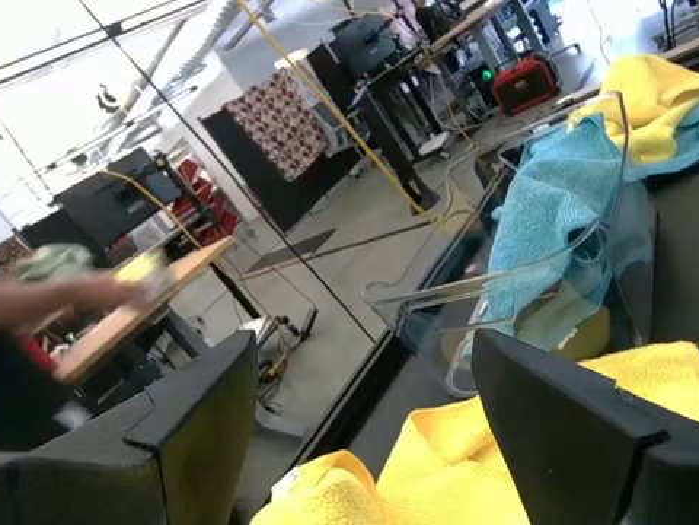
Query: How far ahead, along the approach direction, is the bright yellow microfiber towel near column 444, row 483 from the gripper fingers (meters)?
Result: 0.103 m
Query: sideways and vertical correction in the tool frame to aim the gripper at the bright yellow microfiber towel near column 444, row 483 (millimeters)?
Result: 49 mm right and 141 mm down
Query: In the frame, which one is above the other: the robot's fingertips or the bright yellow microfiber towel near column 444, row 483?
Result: the robot's fingertips
